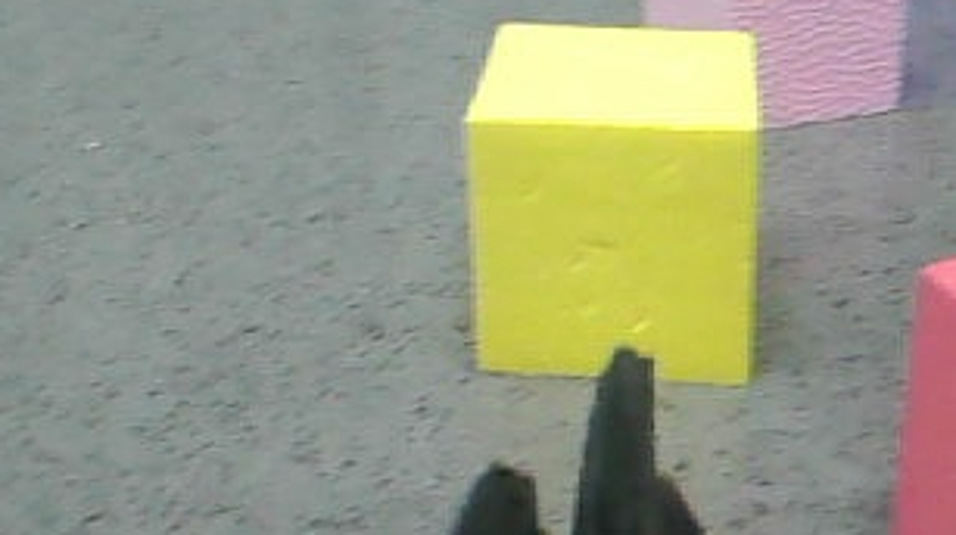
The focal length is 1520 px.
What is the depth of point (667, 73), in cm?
33.3
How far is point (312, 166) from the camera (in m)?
0.436
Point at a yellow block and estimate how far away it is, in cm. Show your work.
Pixel: (611, 141)
Opposite edges: (471, 197), (758, 208)
Size in the image = √((758 − 471)² + (208 − 197)²) = 287 px
Physical size ≈ 5.9 cm
Distance = focal length × physical size ÷ size in the image = 1520 × 5.9 ÷ 287 = 31.2 cm
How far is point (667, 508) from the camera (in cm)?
11.3
